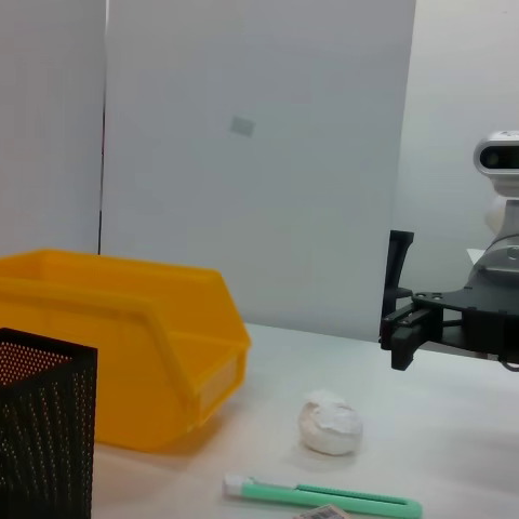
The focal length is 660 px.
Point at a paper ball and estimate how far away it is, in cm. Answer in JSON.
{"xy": [329, 422], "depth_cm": 51.5}
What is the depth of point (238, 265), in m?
0.901
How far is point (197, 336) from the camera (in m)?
0.585
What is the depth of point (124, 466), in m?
0.468
